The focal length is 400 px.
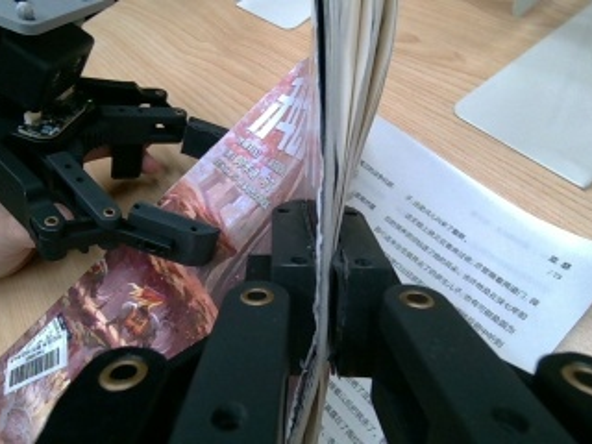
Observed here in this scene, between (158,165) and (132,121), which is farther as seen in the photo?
(158,165)

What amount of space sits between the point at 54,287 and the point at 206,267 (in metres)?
0.12

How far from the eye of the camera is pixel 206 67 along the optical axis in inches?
12.67

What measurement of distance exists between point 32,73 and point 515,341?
0.763ft

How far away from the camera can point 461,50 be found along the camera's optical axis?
10.27 inches

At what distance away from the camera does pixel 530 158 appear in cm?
21.0

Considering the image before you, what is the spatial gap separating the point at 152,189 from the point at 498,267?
0.21m

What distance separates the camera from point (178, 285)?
197 mm

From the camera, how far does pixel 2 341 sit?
229mm

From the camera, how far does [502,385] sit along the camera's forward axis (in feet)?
0.16

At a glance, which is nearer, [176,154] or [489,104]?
[489,104]

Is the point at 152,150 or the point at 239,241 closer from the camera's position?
the point at 239,241

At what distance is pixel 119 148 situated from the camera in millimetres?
235

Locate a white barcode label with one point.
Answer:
[36,356]

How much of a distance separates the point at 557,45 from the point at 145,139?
0.25 meters

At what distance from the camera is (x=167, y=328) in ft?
0.62

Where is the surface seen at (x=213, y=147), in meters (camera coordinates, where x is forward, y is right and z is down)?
(0.220, -0.046, -0.041)

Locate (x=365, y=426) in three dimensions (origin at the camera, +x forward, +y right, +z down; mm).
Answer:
(164, 28, 84)

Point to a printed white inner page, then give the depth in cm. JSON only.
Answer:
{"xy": [481, 250], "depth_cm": 19.2}
